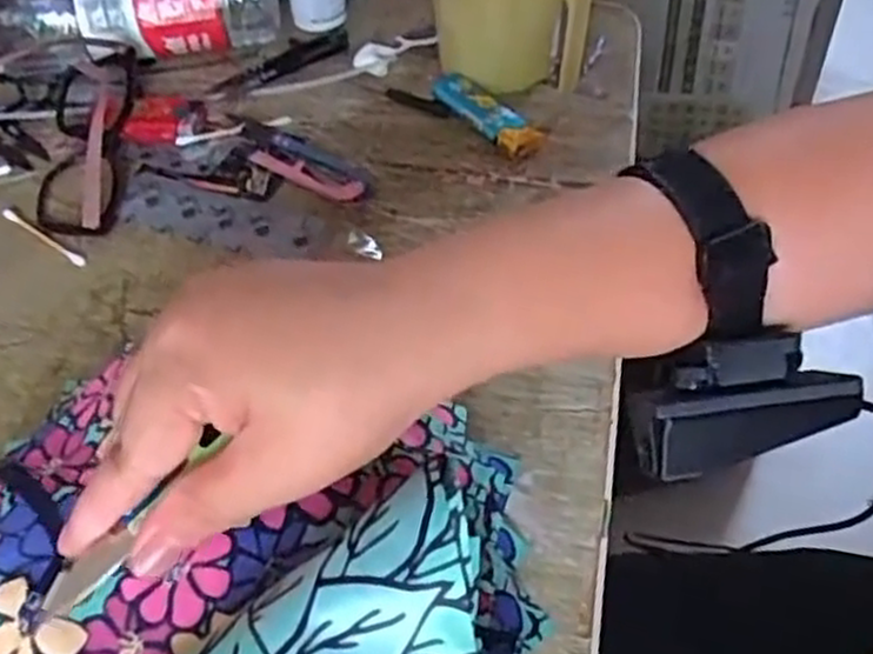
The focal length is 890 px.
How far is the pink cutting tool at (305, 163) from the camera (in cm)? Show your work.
Edges: (226, 118), (367, 183)
True size parallel to the image plane ~ 9.0 cm
Size in pixels = sqrt((367 - 226)**2 + (183 - 118)**2) = 155 px
Depth = focal length * true size / size in pixels = 890 * 9.0 / 155 = 51.7 cm
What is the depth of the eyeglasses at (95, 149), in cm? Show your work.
Edges: (103, 39), (72, 236)
True size parallel to the image plane ~ 11.5 cm
Size in pixels = sqrt((103 - 72)**2 + (236 - 39)**2) = 199 px
Depth = focal length * true size / size in pixels = 890 * 11.5 / 199 = 51.4 cm
